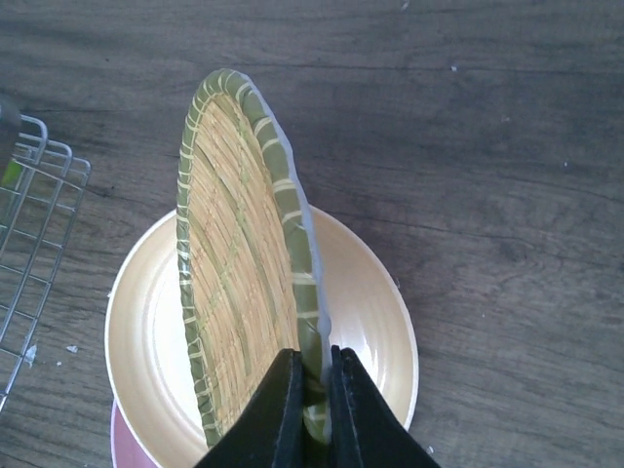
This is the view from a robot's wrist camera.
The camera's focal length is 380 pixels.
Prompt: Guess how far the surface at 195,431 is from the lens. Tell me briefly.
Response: 24.9 centimetres.

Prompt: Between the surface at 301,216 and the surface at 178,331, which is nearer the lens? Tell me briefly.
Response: That would be the surface at 301,216.

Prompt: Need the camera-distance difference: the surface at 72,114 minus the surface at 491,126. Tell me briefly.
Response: The gap is 8.3 centimetres.

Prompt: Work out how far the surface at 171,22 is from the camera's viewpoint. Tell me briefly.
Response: Somewhere near 34.9 centimetres.

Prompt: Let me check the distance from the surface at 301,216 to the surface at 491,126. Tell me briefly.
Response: ~24.1 centimetres

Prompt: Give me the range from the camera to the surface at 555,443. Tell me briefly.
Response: I'd say 23.0 centimetres.

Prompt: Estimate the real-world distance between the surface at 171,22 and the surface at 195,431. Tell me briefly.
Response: Approximately 34.5 centimetres.

